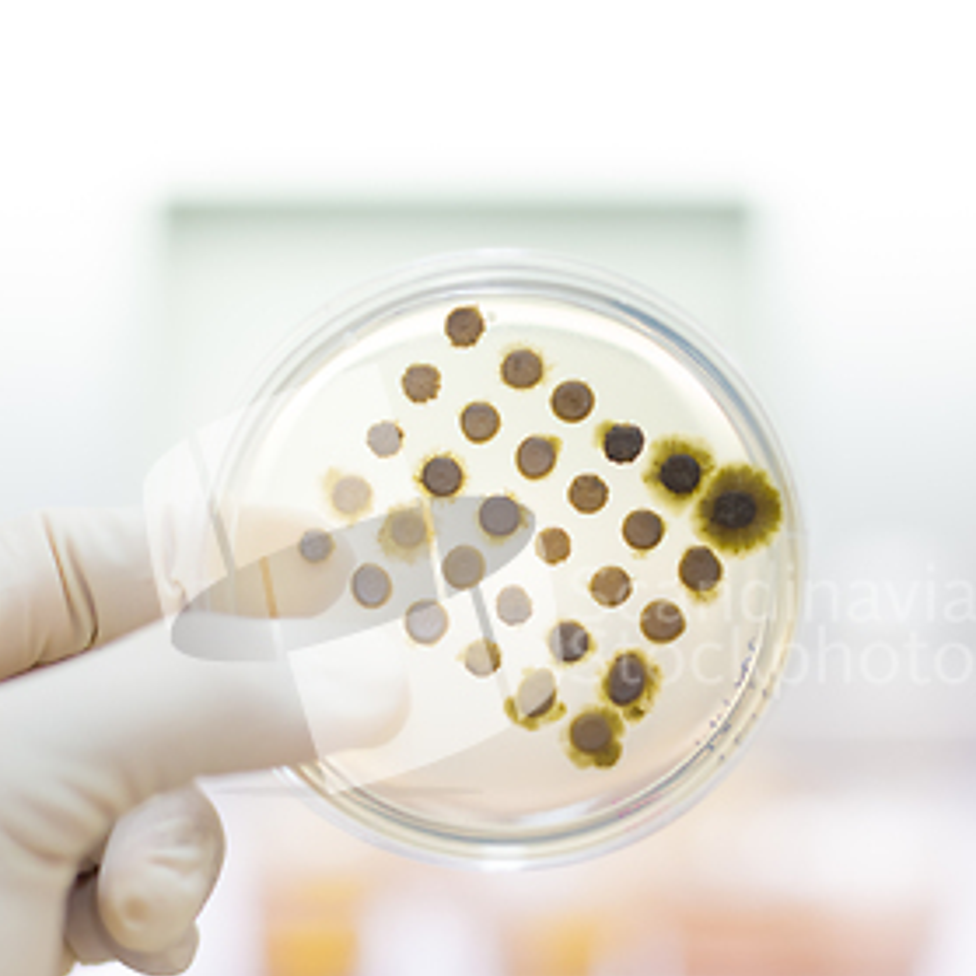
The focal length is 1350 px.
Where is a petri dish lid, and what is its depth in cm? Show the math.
Position in the image: (515, 554)
Endpoints: (397, 274), (641, 834)
Apparent span = sqrt((641 - 397)^2 + (834 - 274)^2) = 611 px
Real span: about 9.0 cm
Distance from the camera = focal length * real span / apparent span = 1350 * 9.0 / 611 = 19.9 cm
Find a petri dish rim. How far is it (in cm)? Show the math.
Position in the image: (739, 418)
Endpoints: (488, 250), (599, 851)
Apparent span = sqrt((599 - 488)^2 + (851 - 250)^2) = 611 px
Real span: about 9.2 cm
Distance from the camera = focal length * real span / apparent span = 1350 * 9.2 / 611 = 20.3 cm
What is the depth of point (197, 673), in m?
0.18
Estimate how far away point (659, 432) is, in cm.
20.1
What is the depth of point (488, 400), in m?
0.20
